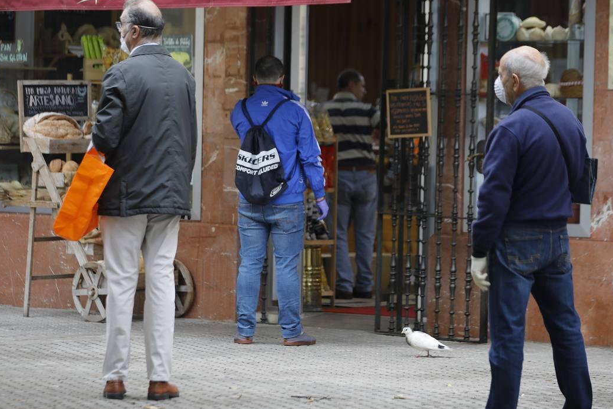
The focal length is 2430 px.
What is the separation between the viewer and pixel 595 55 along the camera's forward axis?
56.3ft

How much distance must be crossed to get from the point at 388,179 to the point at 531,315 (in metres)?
7.22

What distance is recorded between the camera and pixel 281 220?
54.6 feet

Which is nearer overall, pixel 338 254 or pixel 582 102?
pixel 582 102

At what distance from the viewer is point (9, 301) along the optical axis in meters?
20.3

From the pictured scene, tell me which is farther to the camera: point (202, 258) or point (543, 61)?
point (202, 258)

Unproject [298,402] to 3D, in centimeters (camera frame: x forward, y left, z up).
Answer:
(1252, 4, -102)

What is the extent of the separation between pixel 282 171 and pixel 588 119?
7.54ft

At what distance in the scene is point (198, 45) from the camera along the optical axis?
1908 centimetres

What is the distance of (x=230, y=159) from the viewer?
1891 centimetres

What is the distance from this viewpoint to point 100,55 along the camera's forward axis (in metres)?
20.1

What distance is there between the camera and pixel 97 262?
18611 millimetres

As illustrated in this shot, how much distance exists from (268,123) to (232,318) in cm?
281

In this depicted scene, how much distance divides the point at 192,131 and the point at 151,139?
1.97ft

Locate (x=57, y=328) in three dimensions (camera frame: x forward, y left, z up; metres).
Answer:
(17.94, 1.84, -0.91)

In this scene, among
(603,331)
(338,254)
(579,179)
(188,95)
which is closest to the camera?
(579,179)

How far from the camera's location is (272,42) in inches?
755

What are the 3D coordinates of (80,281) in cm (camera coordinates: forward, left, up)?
(1916, 178, -61)

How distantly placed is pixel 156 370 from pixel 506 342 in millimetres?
2533

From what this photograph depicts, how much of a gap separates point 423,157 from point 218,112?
76.5 inches

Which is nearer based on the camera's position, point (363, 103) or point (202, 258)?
point (202, 258)

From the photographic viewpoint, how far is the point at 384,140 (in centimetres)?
1780

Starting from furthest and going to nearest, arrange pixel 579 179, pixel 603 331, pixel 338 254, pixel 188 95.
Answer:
pixel 338 254, pixel 603 331, pixel 188 95, pixel 579 179
